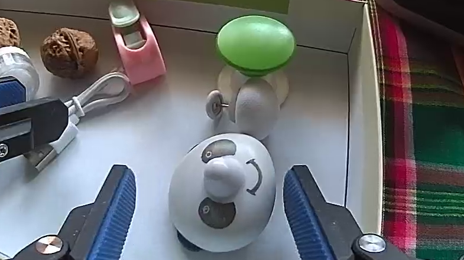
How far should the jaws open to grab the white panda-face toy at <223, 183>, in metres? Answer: 0.038 metres
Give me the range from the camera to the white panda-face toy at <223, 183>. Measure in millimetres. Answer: 117 millimetres
